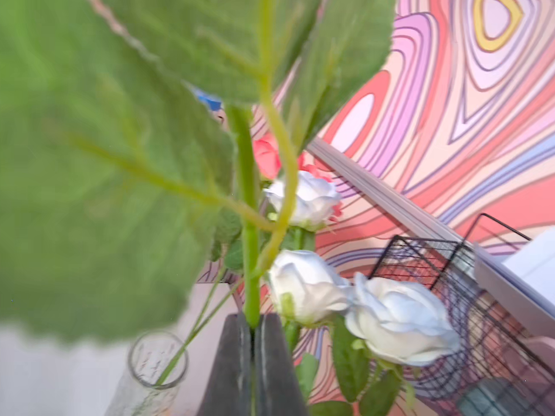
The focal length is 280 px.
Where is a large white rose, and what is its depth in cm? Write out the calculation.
Location: (397, 314)
Edges: (396, 362), (411, 283)
Size in the image = sqrt((411 - 396)^2 + (362 - 283)^2) = 80 px
Actual size ≈ 6.1 cm
Depth = focal length * actual size / size in the image = 280 * 6.1 / 80 = 21.4 cm
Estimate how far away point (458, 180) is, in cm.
43.2
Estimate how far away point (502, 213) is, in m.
0.38
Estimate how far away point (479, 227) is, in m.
0.40
